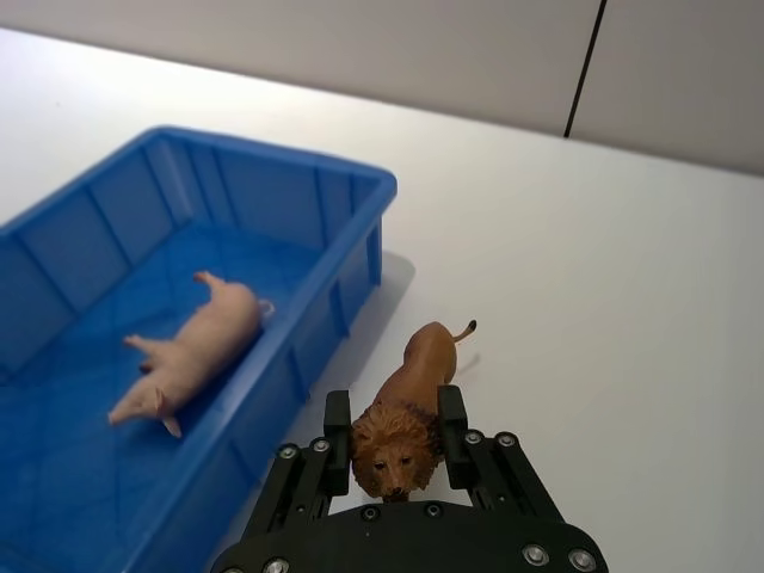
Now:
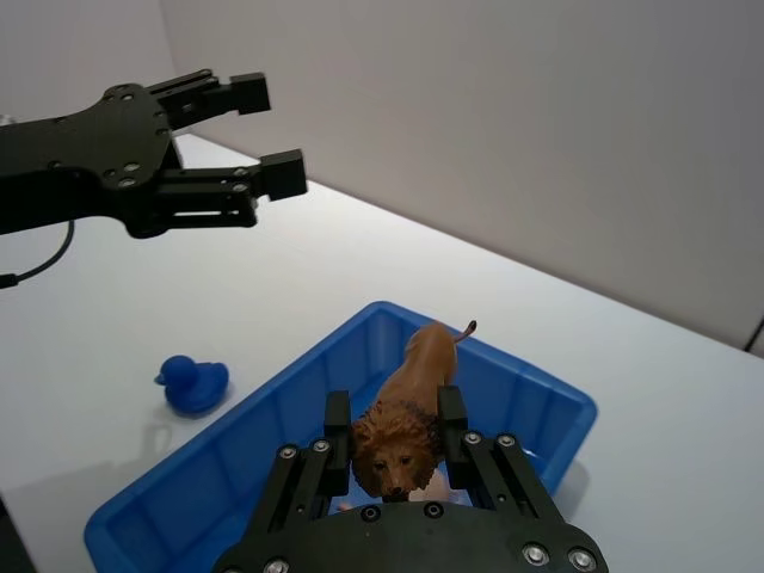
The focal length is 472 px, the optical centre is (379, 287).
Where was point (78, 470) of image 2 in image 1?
out of view
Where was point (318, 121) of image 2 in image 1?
out of view
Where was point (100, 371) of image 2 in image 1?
out of view
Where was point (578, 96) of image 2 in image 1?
out of view
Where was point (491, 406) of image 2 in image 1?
[303, 216]
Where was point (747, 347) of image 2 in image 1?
[567, 132]
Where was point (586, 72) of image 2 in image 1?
out of view
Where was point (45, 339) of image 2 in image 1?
out of view
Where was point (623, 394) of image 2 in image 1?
[450, 191]
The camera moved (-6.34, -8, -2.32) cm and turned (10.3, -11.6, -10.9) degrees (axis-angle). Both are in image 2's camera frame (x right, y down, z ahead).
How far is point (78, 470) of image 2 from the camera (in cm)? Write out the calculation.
Same point in image 1: out of view, so can't triangulate
Estimated depth ≈ 33.9 cm
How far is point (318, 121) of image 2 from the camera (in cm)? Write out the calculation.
Same point in image 1: out of view, so can't triangulate
Estimated depth ≈ 67.7 cm
